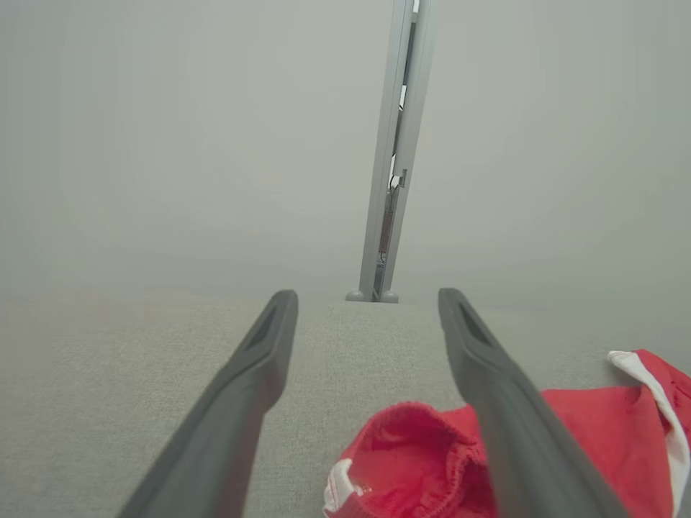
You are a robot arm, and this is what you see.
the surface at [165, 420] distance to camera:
24.4 centimeters
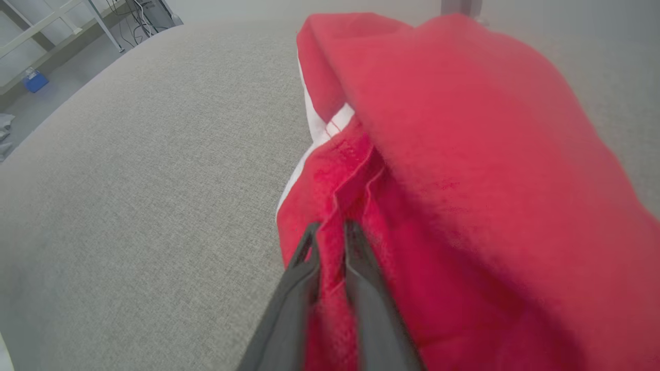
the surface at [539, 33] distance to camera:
19.2 centimeters
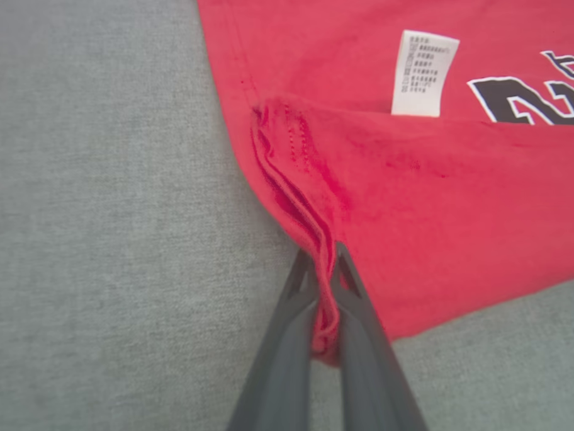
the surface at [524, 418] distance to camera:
10.4 centimeters
